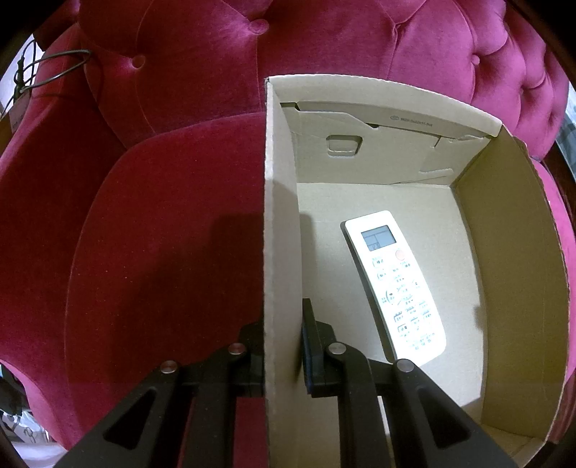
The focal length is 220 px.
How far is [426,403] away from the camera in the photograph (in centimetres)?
4.7

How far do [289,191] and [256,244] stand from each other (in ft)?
0.299

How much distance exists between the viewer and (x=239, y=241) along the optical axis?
7.68 inches

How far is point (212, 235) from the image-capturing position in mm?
200

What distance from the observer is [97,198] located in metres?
0.246

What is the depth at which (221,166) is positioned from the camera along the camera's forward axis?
0.775ft

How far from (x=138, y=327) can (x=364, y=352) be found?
0.663 ft

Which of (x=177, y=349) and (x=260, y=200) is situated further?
(x=260, y=200)

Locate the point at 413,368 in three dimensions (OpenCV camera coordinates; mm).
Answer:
(47, 43, 61)

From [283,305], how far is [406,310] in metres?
0.117

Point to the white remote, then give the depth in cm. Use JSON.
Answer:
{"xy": [396, 284], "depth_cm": 15.3}

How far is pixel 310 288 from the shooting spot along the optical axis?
177mm

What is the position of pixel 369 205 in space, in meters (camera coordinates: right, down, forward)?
(0.084, -0.042, 0.200)

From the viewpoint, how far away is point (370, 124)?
14.2 cm

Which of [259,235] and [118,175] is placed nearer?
[259,235]

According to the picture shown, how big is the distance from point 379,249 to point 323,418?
146mm

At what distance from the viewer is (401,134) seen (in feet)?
0.479

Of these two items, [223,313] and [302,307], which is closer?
[302,307]
